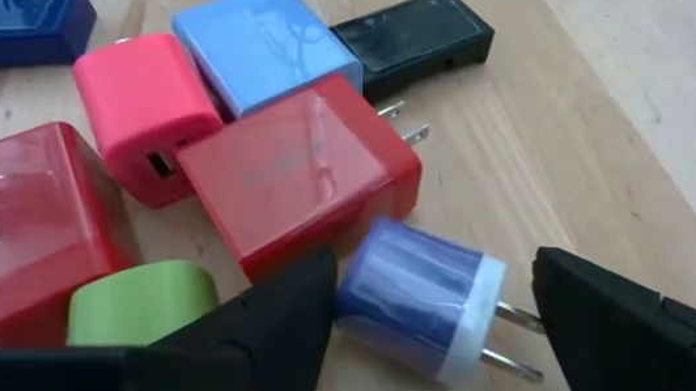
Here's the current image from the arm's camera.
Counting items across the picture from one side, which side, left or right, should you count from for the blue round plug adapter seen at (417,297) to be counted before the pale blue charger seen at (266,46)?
right
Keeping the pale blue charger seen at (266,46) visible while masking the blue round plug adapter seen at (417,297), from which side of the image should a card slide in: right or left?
right
